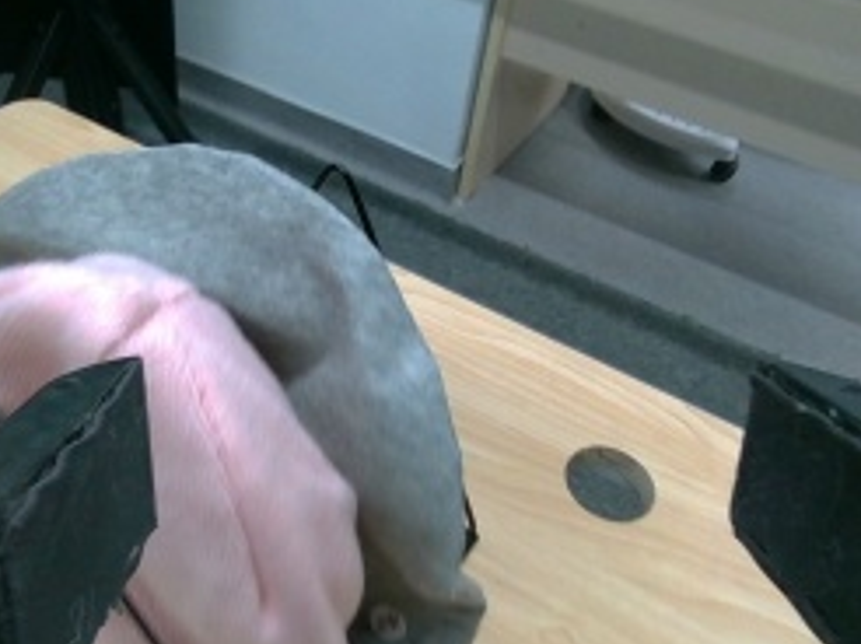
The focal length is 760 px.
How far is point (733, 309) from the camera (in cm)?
144.4
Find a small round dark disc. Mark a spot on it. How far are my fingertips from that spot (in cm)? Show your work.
Where the fingertips would meet: pixel (436, 394), depth: about 11.2 cm
Small round dark disc: pixel (614, 488), depth: about 41.7 cm
Ahead = object depth - fingertip depth = 41.7 - 11.2 = 30.5 cm
Right of the fingertips: about 12.1 cm
Down from the fingertips: about 7.0 cm
Total distance = sqrt(ahead^2 + right^2 + down^2) = sqrt(30.5^2 + 12.1^2 + 7.0^2) = 33.6 cm
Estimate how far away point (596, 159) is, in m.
1.77
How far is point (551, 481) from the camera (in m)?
0.41
